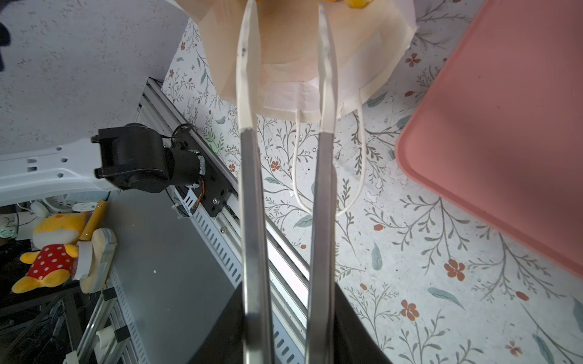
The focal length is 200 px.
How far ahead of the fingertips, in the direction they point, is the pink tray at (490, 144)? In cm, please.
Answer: 12.3
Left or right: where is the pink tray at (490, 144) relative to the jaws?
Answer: right
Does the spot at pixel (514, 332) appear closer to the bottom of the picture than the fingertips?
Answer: yes
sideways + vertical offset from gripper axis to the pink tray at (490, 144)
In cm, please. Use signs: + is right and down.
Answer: [19.4, -2.6]
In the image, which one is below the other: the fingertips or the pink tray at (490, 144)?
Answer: the fingertips
